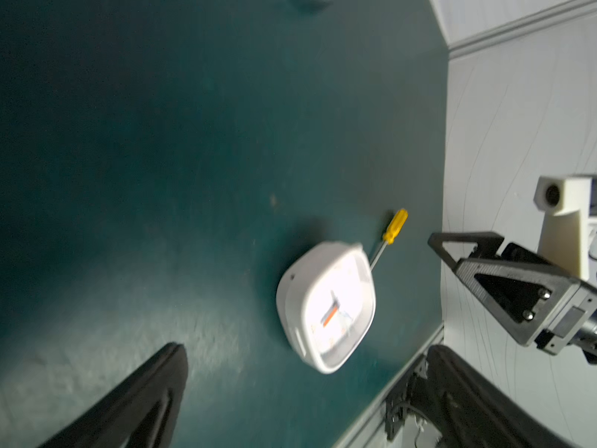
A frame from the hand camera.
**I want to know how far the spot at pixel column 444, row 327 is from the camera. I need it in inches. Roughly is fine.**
27in

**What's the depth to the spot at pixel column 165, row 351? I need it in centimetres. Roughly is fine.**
9cm

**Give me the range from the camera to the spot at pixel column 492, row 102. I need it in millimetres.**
615mm

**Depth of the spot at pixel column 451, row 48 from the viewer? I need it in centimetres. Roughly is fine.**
64cm

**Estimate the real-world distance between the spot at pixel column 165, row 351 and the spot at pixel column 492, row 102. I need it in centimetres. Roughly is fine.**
83cm

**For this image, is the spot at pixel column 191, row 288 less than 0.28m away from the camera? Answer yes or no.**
yes

